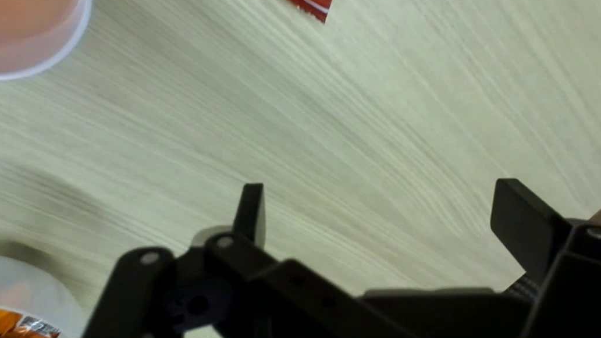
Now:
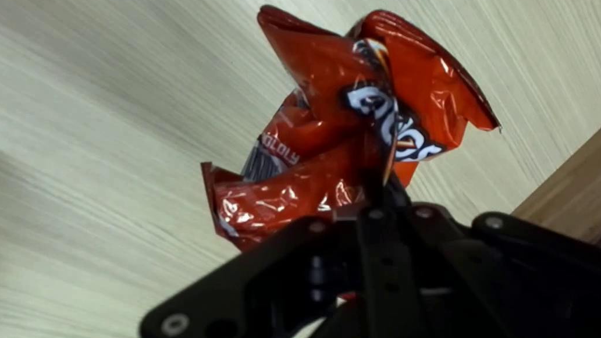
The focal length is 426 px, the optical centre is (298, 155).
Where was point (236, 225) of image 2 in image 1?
moved
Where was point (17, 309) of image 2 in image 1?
hidden
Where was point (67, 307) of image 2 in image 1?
hidden
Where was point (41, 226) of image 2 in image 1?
hidden
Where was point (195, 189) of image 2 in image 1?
hidden
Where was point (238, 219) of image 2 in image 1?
hidden
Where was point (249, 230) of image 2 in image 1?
moved
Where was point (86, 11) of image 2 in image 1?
[171, 85]
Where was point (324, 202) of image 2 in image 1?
hidden
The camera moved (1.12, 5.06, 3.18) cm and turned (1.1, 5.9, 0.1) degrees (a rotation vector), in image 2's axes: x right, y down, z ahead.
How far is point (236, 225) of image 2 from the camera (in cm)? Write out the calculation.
Match in image 1: it moved, so can't triangulate
Estimated depth ≈ 15.4 cm
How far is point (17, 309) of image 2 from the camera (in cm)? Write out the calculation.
Match in image 1: hidden, so can't triangulate
Estimated depth ≈ 39.8 cm
